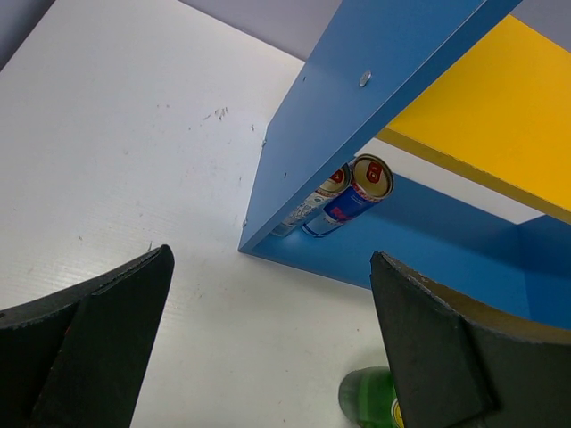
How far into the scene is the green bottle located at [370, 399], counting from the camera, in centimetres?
About 36 centimetres
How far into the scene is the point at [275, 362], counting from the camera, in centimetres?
About 40 centimetres
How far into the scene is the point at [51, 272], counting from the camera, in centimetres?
About 35 centimetres
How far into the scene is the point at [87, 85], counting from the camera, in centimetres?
About 43 centimetres
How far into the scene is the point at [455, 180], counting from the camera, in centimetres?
About 63 centimetres
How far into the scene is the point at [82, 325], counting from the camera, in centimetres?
About 8 centimetres
